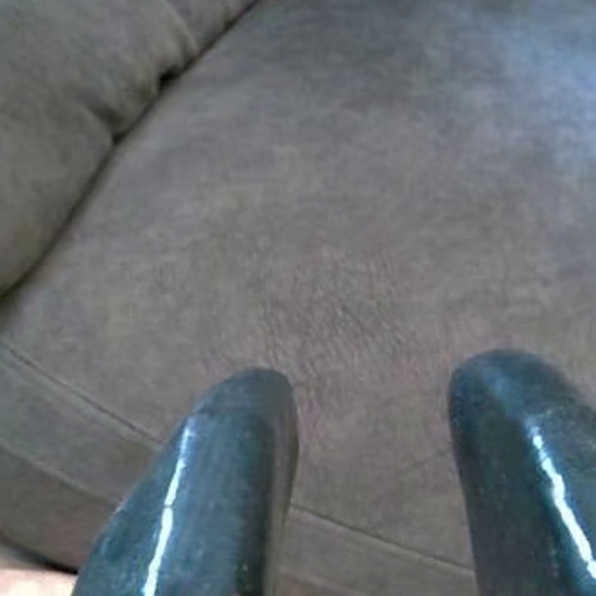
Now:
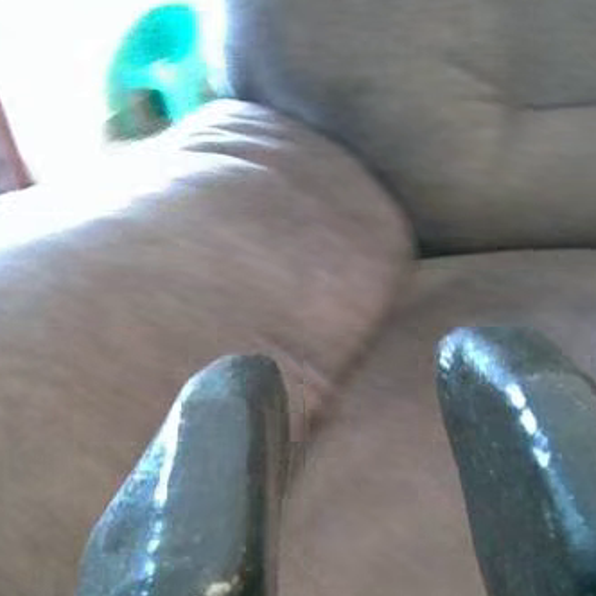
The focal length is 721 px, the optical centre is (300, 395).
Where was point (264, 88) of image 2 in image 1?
out of view
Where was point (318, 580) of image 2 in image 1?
[174, 257]
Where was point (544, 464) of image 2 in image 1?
on the gripper
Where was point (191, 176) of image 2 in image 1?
out of view
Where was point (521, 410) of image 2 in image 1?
on the gripper
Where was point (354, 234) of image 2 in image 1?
out of view
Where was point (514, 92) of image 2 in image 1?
out of view
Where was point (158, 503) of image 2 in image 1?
on the gripper
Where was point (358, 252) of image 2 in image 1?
out of view
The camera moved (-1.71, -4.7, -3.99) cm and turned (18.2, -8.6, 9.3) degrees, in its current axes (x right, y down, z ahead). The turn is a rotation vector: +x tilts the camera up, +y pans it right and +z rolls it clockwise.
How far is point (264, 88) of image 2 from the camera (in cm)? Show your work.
Same point in image 1: out of view, so can't triangulate
Depth by eye ≈ 68.5 cm
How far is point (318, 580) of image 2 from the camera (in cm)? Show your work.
Same point in image 1: (174, 257)
Lens distortion: small
Without the rotation = (174, 257) rotated by (-18.2, 8.6, -9.3) degrees = (283, 501)
Shift in y = 501 − 580 = -79 px
Pixels from centre = 501 − 395 = 106 px
Depth = (focal length × move down − pixels from centre × move ahead) / shift = (721 × (-4.7) − 106 × (-3.99)) / (-79) = (-3388.7 − (-422.94)) / (-79) = -2965.76 / (-79) = 37.5 cm
